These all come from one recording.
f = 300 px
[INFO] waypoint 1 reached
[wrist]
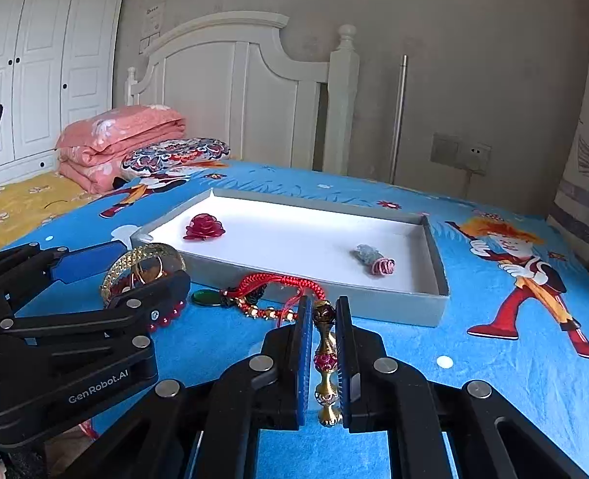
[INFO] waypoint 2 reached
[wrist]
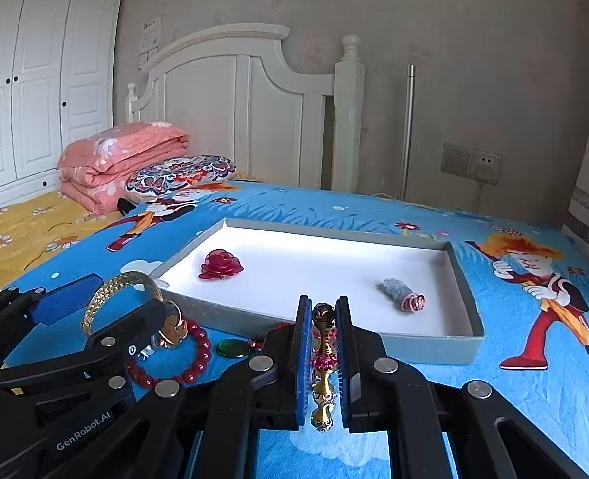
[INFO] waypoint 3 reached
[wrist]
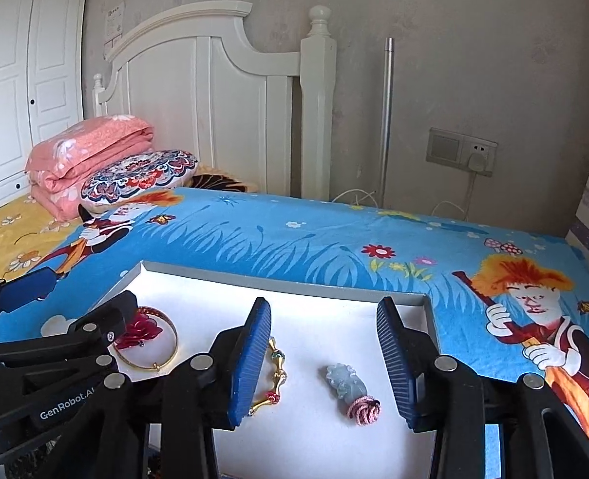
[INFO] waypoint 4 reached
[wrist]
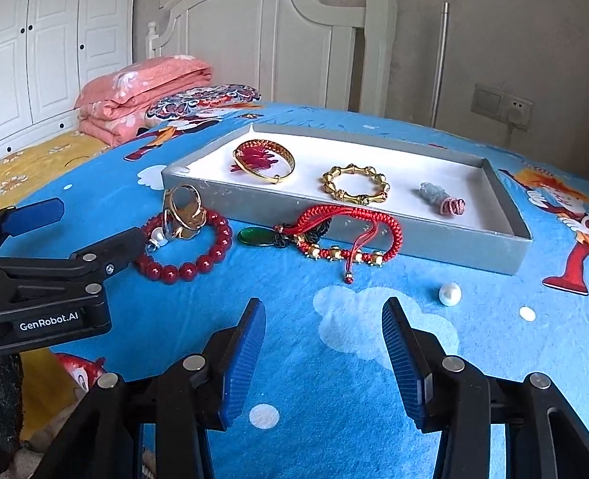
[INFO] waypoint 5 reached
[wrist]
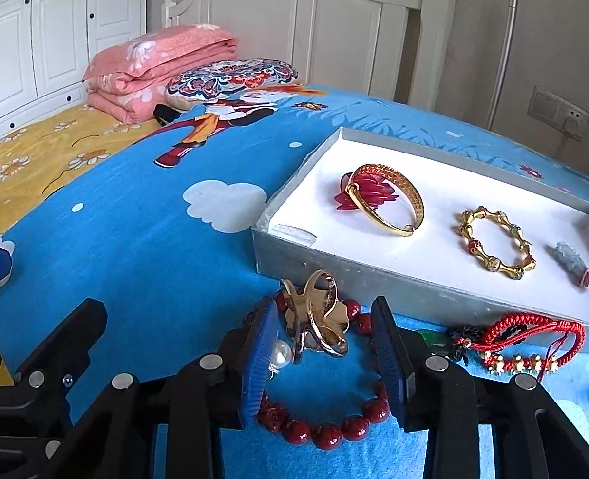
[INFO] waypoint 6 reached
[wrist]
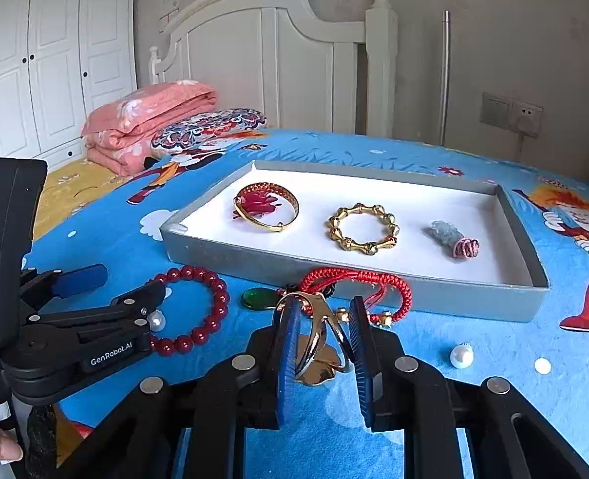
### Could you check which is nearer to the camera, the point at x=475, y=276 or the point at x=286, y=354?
The closer one is the point at x=286, y=354.

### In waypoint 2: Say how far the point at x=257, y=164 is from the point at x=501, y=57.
approx 92.7cm

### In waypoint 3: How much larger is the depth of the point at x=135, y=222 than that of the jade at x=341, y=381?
About 25.0cm.

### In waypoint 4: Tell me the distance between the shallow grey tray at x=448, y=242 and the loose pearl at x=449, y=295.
About 4.0cm, straight-line.

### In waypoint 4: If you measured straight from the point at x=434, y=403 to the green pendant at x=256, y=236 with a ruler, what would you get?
About 16.4cm.

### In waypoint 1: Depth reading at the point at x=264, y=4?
About 92.7cm from the camera.

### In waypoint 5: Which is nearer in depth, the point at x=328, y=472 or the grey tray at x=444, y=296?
the point at x=328, y=472

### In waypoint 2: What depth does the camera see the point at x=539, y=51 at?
Roughly 49.0cm from the viewpoint.

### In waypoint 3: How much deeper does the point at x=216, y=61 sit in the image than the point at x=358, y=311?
Roughly 59.1cm farther from the camera.

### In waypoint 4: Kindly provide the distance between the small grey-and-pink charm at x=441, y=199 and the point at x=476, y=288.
9.8cm

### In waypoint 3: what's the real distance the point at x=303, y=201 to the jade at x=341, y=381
Around 34.3cm.

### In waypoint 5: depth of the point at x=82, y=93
It's about 128.1cm away.

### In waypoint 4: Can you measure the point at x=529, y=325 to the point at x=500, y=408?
Approximately 12.2cm.

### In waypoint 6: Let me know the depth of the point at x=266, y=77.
The camera is 102.9cm from the point at x=266, y=77.

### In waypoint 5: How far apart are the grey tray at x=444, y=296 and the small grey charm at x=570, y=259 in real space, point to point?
About 15.0cm.

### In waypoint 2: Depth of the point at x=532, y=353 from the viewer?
19.3cm, roughly.

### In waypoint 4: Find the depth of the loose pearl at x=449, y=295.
Close to 15.7cm.

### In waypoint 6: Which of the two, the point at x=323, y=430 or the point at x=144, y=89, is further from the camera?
I think the point at x=144, y=89.

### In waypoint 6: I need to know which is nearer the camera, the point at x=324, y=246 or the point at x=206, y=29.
That would be the point at x=324, y=246.

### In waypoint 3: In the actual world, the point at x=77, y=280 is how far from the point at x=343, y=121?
Somewhere around 72.6cm.

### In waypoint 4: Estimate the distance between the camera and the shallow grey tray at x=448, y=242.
Its depth is about 18.0cm.

